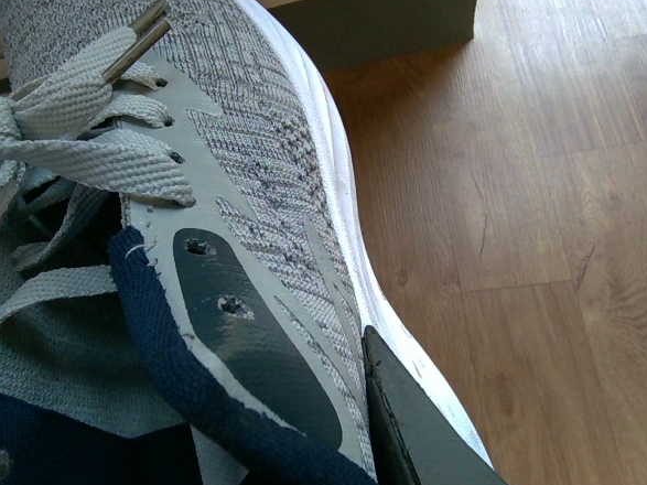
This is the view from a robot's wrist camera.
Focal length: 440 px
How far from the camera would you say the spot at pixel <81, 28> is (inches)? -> 4.8 in.
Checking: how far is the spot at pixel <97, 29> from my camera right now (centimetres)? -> 12.2 cm.
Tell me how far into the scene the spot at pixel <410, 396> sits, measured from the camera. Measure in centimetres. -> 7.4 cm.
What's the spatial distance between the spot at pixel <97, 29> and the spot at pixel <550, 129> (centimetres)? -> 53.4 cm.
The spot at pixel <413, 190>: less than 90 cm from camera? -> Yes.
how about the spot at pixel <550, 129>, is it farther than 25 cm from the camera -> Yes.
